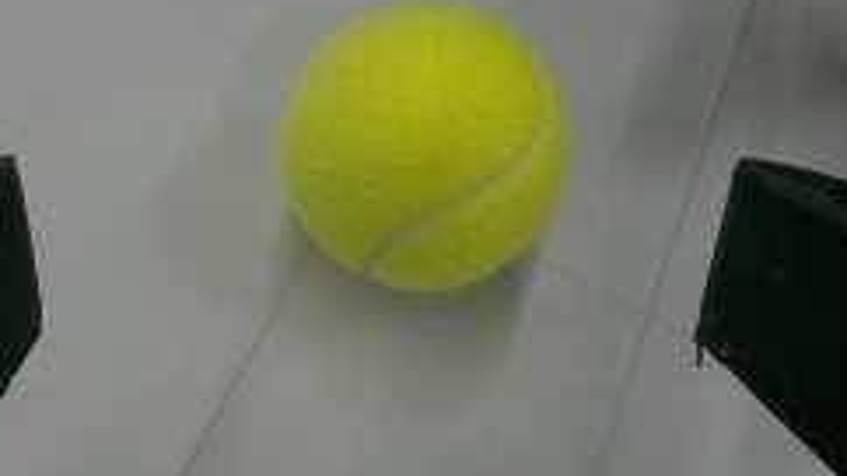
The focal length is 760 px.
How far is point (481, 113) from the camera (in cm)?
15.4
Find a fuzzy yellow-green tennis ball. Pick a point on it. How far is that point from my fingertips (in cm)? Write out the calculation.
Where the fingertips would meet: pixel (355, 226), depth ≈ 10.8 cm
Fuzzy yellow-green tennis ball: pixel (428, 127), depth ≈ 15.3 cm
Forward = object depth - fingertip depth = 15.3 - 10.8 = 4.5 cm
Right of the fingertips ≈ 1.7 cm
Down from the fingertips ≈ -2.2 cm
Distance = √(forward² + right² + down²) = √(4.5² + 1.7² + (-2.2)²) = 5.3 cm
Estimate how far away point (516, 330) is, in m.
0.206
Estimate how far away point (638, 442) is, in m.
0.198
